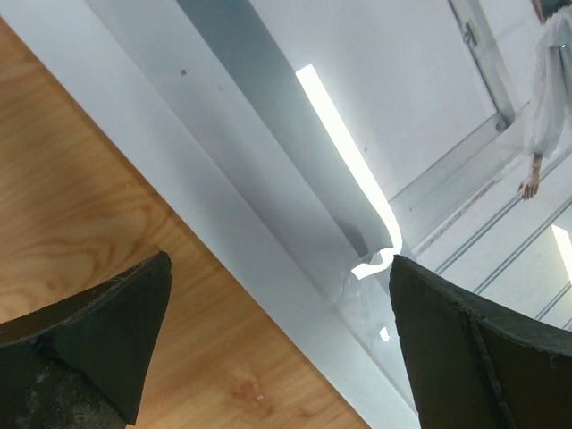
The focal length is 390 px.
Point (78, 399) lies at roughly 0.08 m from the camera.
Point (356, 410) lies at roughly 0.20 m from the camera.
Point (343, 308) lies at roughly 0.18 m from the camera.
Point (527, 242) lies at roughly 0.20 m from the camera.
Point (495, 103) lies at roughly 0.17 m from the camera.
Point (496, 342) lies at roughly 0.08 m from the camera.
